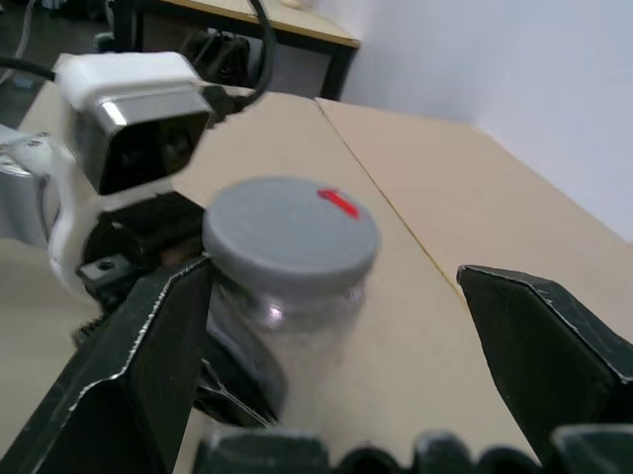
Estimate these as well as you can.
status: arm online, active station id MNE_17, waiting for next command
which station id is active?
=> MNE_17
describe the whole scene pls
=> A clear container with a grey lid is on a light wood-look table, with black gripper fingers in the foreground. Another robot gripper with a white and silver camera is beside the container on the left. There's a pale wall on the right and another table in the background.
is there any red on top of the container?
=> Yes, there's a small red mark on its top.
the depth at the spot at pixel (202,326) in mm?
=> 87 millimetres.
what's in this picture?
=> A wrist-camera view of a grey-lidded clear jar on a tabletop, with black gripper fingers in front and a second camera-equipped gripper next to it.
